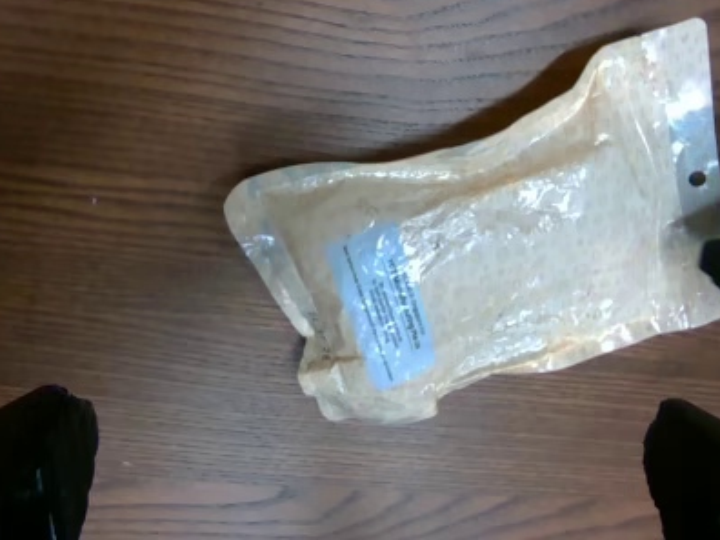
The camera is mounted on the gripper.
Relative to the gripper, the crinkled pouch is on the right.
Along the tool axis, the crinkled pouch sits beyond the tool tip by 160 millimetres.
